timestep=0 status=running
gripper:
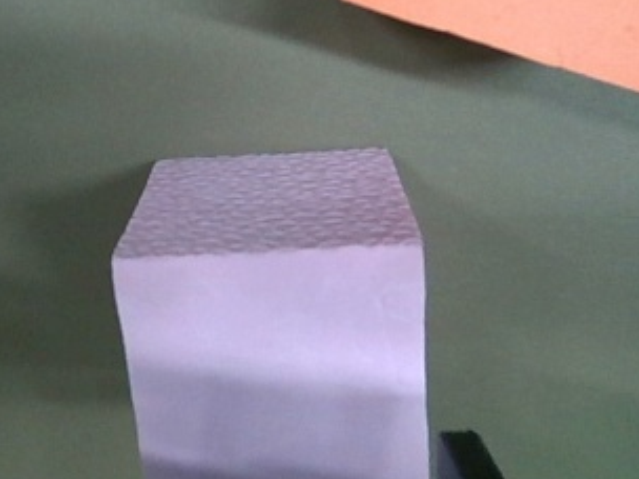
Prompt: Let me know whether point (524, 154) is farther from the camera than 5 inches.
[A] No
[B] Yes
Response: [B]

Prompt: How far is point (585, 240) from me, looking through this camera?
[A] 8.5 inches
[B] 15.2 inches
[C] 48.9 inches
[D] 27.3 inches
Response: [A]

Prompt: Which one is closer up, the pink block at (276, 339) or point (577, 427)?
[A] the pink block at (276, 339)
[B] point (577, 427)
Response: [A]

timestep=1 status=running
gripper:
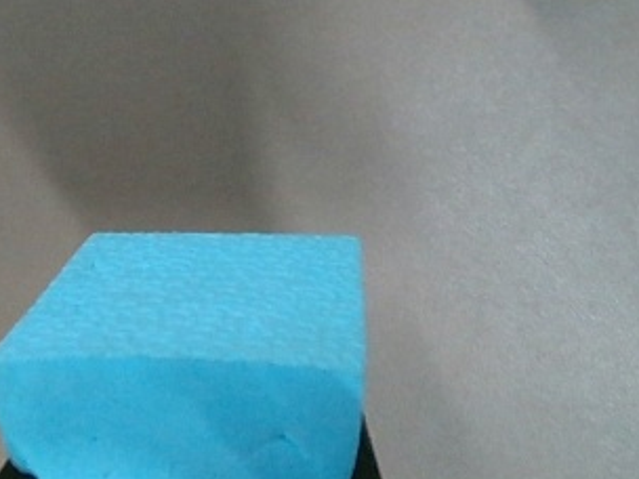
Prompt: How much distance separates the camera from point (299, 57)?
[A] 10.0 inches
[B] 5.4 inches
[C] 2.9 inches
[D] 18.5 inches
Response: [A]

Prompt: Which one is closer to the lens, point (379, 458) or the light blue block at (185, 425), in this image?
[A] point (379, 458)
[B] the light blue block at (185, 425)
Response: [B]

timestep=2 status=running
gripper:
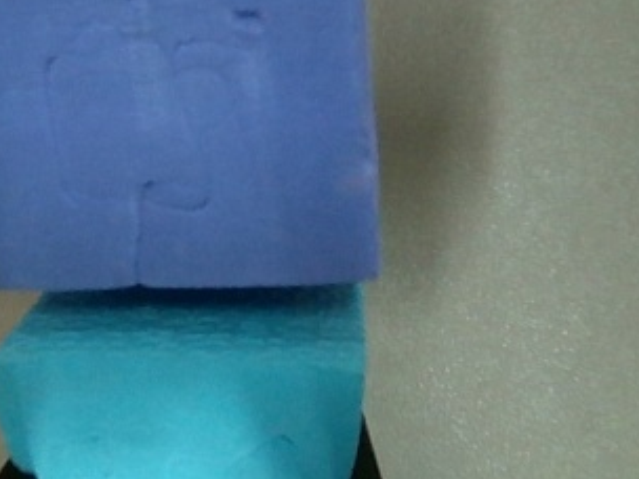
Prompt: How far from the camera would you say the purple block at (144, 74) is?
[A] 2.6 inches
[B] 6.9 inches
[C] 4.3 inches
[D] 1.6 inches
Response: [C]

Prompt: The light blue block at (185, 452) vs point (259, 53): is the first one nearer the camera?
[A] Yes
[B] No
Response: [B]

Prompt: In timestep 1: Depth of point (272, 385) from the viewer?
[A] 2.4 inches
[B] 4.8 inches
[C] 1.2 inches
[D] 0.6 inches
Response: [B]

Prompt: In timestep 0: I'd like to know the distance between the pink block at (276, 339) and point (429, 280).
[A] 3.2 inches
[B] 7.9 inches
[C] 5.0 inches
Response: [A]

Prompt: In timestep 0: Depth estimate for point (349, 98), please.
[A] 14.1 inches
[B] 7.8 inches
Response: [B]

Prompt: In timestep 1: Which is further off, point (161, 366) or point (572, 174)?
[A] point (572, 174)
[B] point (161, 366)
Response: [A]

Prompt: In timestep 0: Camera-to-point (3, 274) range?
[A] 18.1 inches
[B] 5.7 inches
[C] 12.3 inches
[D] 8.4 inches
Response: [D]

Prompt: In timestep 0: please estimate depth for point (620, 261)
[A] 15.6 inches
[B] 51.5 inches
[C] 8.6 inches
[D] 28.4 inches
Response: [C]

